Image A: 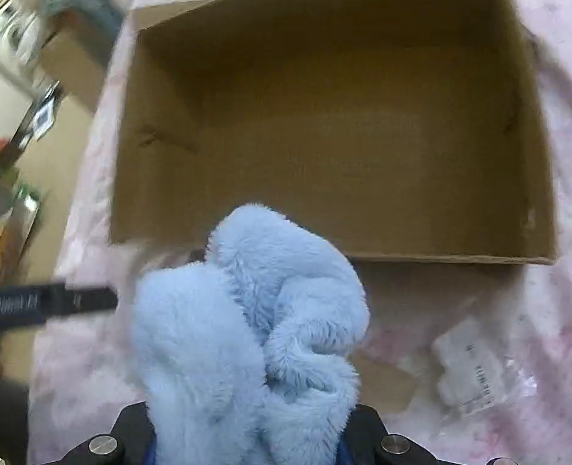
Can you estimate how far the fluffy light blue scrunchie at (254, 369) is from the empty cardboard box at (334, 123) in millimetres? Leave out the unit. 249
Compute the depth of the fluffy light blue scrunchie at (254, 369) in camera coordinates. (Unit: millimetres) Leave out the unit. 85
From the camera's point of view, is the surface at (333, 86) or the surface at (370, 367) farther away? surface at (333, 86)
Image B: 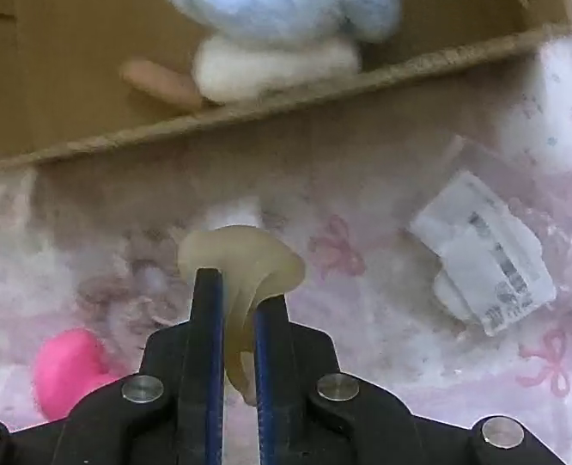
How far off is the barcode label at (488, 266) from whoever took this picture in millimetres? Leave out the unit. 166
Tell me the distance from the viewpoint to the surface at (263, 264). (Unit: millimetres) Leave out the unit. 132
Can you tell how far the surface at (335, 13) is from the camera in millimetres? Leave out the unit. 164
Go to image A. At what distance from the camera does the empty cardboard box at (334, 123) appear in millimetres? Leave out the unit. 297
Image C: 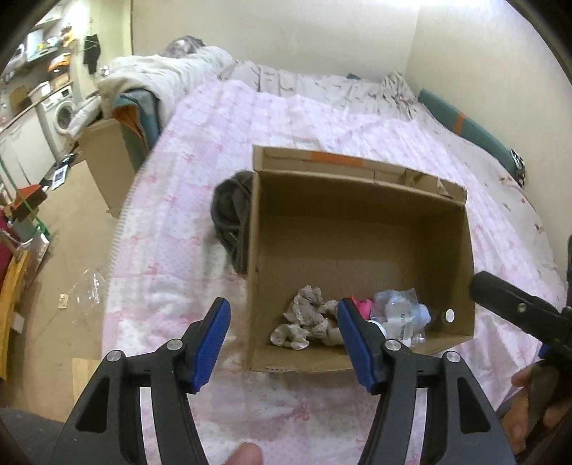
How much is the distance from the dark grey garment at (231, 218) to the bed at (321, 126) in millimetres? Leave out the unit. 454
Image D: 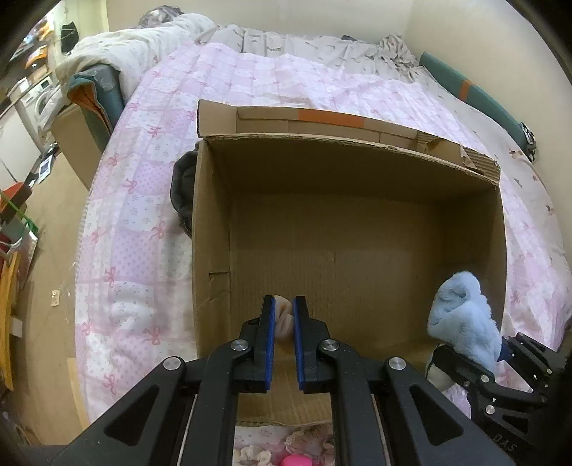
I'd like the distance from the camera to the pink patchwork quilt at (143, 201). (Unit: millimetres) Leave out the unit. 251
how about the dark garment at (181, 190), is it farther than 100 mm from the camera yes
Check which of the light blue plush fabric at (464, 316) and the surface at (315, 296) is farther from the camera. surface at (315, 296)
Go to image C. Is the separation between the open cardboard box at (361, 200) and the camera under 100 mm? no
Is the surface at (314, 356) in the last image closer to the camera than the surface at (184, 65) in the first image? yes
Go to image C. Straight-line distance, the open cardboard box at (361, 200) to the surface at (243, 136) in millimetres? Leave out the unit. 421
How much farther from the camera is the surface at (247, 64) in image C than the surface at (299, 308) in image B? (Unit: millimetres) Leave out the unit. 595
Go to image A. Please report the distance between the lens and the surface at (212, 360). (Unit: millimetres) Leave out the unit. 81
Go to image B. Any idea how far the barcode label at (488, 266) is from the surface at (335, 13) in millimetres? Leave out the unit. 98
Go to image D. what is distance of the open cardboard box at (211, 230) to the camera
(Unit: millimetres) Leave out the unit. 139
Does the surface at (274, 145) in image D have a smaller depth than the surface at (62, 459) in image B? no
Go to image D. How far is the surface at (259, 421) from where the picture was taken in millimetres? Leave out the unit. 106
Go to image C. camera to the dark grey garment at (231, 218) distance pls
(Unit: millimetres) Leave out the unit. 316
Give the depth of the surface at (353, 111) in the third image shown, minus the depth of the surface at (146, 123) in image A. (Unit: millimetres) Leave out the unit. 512
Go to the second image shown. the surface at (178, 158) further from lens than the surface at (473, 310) yes
